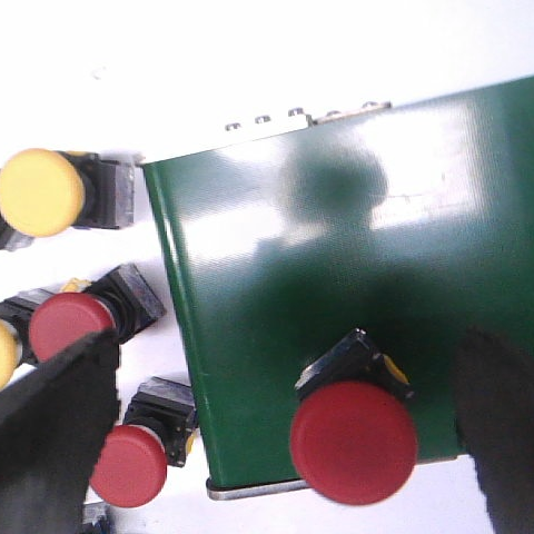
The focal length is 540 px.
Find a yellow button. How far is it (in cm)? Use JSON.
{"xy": [39, 191], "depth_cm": 23.5}
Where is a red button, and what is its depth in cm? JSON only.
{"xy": [353, 434], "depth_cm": 16.0}
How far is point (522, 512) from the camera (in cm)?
8.5
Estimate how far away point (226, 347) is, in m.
0.239
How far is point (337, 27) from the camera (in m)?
0.280
